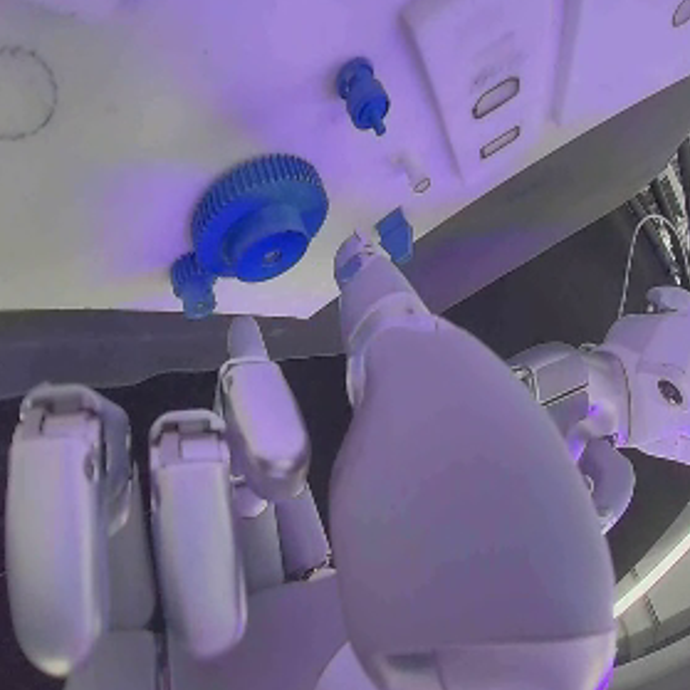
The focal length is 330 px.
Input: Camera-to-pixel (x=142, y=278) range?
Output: Around 14 cm.
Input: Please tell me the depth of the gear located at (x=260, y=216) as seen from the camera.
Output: Roughly 12 cm from the viewpoint.
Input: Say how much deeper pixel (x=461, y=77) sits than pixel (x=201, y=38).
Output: Depth difference is 4 cm.
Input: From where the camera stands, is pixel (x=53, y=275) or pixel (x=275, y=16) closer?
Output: It's pixel (x=275, y=16).
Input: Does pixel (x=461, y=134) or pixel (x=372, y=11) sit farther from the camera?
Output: Pixel (x=461, y=134), it's more distant.
